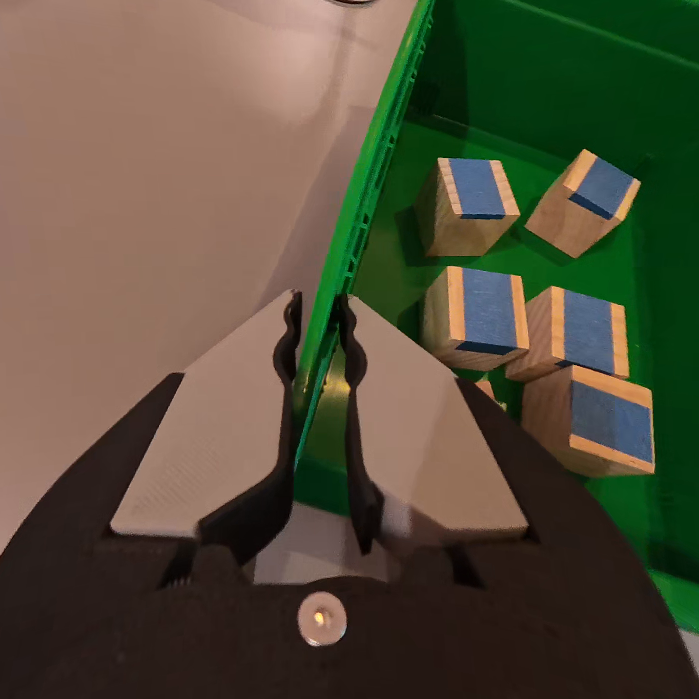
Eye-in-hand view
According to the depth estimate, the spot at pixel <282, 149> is 26 centimetres from the camera.
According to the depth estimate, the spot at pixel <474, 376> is 23 centimetres from the camera.
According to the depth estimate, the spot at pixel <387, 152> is 19 centimetres from the camera.
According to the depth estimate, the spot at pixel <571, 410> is 19 centimetres from the camera.
